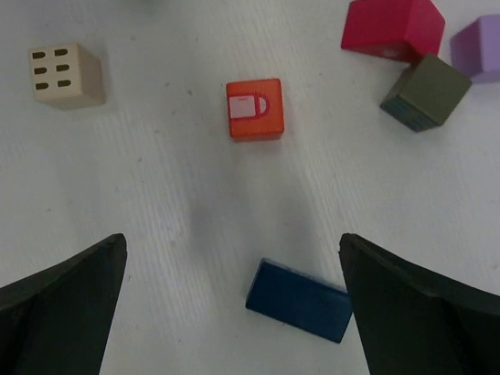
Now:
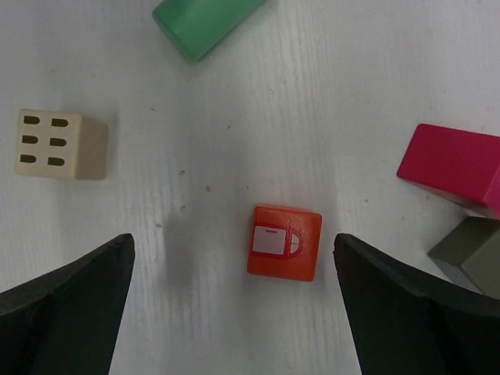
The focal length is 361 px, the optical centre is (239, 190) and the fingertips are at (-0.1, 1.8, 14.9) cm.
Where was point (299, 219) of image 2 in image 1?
[262, 85]
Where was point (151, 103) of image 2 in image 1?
[130, 35]
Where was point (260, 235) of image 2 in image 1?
[234, 104]
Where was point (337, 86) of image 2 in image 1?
out of view
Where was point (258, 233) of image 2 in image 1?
[232, 103]
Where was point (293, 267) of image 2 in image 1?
[266, 123]
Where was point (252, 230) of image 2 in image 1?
[227, 102]
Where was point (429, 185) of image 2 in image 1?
[366, 45]
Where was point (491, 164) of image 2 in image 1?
[406, 9]
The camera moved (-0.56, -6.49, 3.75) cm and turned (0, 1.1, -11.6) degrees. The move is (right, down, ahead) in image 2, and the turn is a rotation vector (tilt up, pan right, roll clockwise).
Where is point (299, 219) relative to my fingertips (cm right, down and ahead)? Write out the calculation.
Match in image 1: (262, 85)
Lens distortion: small
Corrected for the turn = (262, 85) rotated by (0, -1.1, 11.6) degrees = (276, 91)
Disparity in y = 91 - 219 = -128 px
Pixels from centre = 91 - 190 = -99 px
Depth = (focal length · move down - pixels from centre · move ahead) / disparity = (361 · (-6.49) - (-99) · 3.75) / (-128) = (-2342.89 - (-371.25)) / (-128) = -1971.64 / (-128) = 15.4 cm
Right of the camera = (x - centre x) · depth / focal length = (299 - 239) · 15.4 / 361 = 2.6 cm
Down from the camera = (y - centre y) · depth / focal length = (219 - 190) · 15.4 / 361 = 1.2 cm
Offset = (right, down, depth) - fingertips = (2.6, 1.2, 15.4) - (-0.1, 1.8, 14.9) = (2.7, -0.6, 0.5) cm
Between the fingers? maybe
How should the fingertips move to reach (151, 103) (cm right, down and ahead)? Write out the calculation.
Match in image 1: (130, 35)
Lens distortion: small
Corrected for the turn = (130, 35) rotated by (0, -1.1, 11.6) degrees = (156, 15)
Disparity in y = 15 - 103 = -88 px
Pixels from centre = 15 - 190 = -175 px
Depth = (focal length · move down - pixels from centre · move ahead) / disparity = (361 · (-6.49) - (-175) · 3.75) / (-88) = (-2342.89 - (-656.25)) / (-88) = -1686.64 / (-88) = 19.2 cm
Right of the camera = (x - centre x) · depth / focal length = (151 - 239) · 19.2 / 361 = -4.7 cm
Down from the camera = (y - centre y) · depth / focal length = (103 - 190) · 19.2 / 361 = -4.6 cm
Offset = (right, down, depth) - fingertips = (-4.7, -4.6, 19.2) - (-0.1, 1.8, 14.9) = (-4.6, -6.4, 4.3) cm
Between the fingers? no
